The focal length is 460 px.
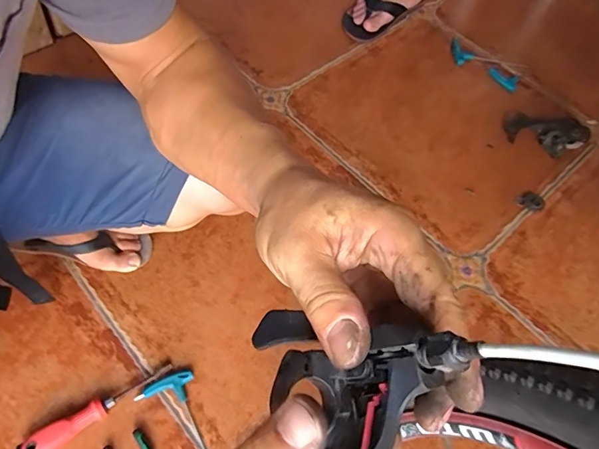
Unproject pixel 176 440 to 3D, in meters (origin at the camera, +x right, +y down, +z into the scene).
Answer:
(-0.163, 0.286, 0.597)

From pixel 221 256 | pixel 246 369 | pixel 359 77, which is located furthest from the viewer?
pixel 359 77

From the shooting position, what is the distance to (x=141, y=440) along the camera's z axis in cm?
57.5

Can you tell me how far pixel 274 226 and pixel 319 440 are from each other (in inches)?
3.94

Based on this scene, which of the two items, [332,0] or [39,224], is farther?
[332,0]

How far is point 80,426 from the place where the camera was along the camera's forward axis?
22.19 inches

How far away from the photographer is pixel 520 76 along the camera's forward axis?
104.6 centimetres

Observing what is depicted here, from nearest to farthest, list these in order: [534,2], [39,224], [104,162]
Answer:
[104,162] → [39,224] → [534,2]

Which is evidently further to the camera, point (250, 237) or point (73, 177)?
point (250, 237)

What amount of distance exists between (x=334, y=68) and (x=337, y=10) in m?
0.192

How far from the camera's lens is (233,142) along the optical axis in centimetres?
28.9

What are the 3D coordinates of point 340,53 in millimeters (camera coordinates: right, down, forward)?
(85, -368, 999)

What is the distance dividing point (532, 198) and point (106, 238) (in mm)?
739

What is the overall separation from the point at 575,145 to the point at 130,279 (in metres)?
0.847

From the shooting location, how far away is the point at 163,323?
0.671m

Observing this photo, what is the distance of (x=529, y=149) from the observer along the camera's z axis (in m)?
0.935

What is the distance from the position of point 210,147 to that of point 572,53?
1.154m

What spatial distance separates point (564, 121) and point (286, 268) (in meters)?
0.913

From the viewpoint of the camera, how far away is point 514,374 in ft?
0.908

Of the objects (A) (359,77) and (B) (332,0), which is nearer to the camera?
(A) (359,77)

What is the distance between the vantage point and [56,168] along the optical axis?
0.428 meters

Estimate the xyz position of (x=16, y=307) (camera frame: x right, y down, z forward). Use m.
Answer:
(-0.416, 0.122, 0.645)

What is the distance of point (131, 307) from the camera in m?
0.672
